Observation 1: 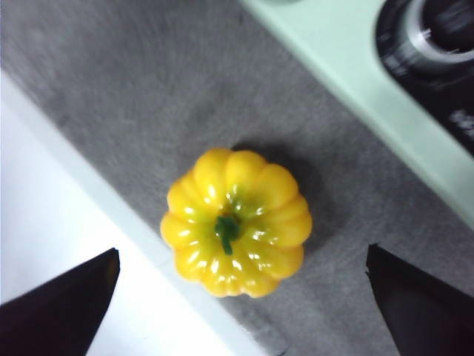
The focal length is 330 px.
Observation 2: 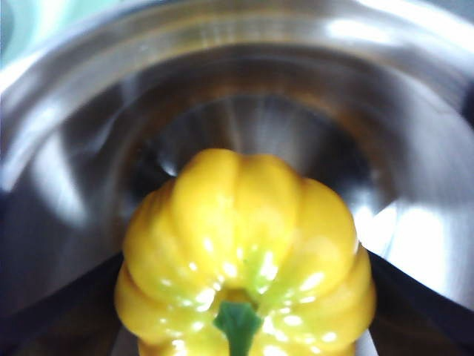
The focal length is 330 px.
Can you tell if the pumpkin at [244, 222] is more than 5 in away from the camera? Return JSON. {"answer": false}
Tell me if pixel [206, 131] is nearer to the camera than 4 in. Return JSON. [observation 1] {"answer": false}
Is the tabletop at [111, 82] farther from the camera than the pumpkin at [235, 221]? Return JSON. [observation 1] {"answer": true}
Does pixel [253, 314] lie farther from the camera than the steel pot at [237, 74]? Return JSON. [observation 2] {"answer": false}
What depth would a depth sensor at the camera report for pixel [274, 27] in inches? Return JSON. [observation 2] {"answer_in": 4.7}
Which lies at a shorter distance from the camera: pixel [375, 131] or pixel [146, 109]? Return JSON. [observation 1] {"answer": "pixel [375, 131]"}
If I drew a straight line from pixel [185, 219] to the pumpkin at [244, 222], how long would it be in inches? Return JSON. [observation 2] {"answer_in": 0.6}
